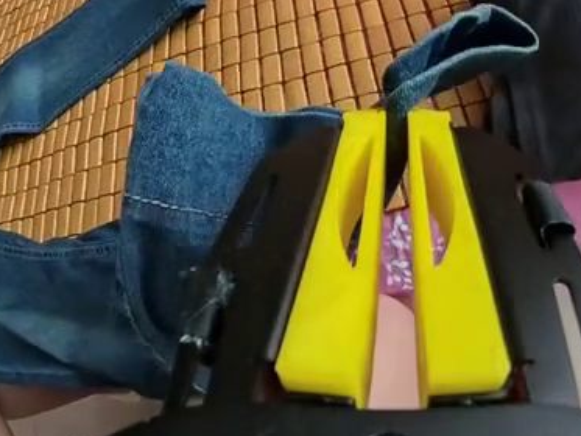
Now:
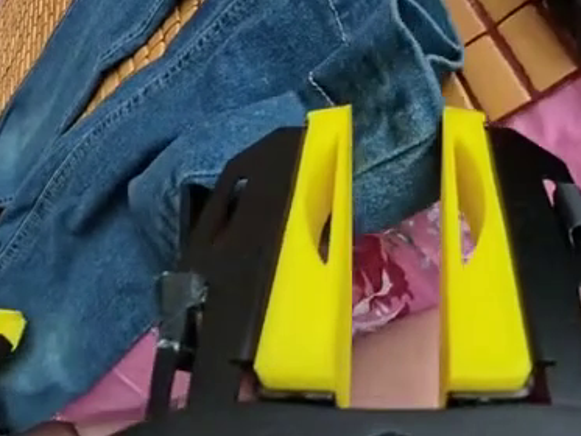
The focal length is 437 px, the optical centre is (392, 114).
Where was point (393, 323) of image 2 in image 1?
hidden
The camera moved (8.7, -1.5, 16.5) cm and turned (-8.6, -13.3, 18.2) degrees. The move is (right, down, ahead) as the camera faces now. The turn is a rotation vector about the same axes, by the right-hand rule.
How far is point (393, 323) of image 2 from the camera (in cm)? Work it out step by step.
Same point in image 1: hidden, so can't triangulate
Depth by eye: about 21.0 cm
